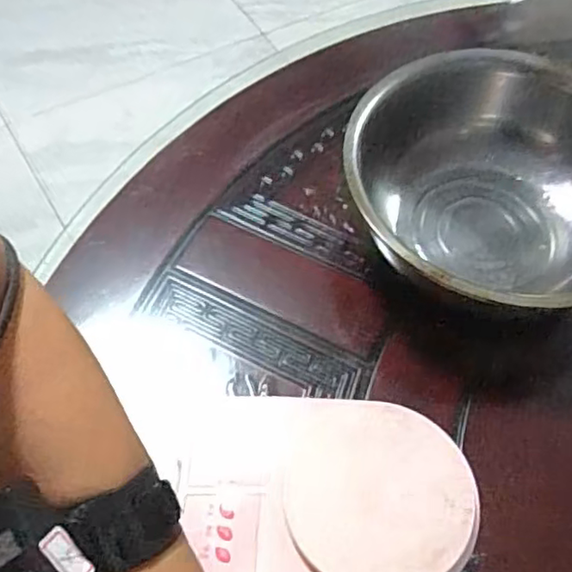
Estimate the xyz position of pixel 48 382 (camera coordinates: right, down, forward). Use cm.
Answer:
(-10.3, 4.2, 27.3)

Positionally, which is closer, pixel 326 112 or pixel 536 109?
pixel 536 109

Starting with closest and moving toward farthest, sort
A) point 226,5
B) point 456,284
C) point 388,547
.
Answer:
point 388,547, point 456,284, point 226,5

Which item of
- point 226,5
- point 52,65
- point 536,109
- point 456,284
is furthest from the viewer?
point 226,5

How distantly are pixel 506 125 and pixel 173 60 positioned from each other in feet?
5.076

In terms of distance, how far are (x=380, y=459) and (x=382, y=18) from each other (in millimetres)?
577

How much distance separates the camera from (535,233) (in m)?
0.593

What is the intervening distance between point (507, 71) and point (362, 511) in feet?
1.435

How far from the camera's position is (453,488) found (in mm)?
435

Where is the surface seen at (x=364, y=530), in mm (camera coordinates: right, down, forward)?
(55, 169, 420)

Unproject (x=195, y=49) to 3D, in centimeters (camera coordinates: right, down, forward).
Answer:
(-27.5, -71.5, 198.3)

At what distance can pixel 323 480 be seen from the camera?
1.449 feet

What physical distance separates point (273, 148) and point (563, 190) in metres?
0.302

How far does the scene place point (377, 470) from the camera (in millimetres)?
435

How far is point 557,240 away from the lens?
0.605m

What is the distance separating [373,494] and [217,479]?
117 mm

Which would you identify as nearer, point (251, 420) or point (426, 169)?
point (251, 420)

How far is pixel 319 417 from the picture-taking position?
18.59 inches

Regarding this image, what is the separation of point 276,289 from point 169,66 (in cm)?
152.8

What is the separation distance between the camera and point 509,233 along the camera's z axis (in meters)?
0.601

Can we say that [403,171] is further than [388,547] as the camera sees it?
Yes

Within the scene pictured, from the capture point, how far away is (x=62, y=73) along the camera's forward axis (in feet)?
6.221

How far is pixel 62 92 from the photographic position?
1.874 metres
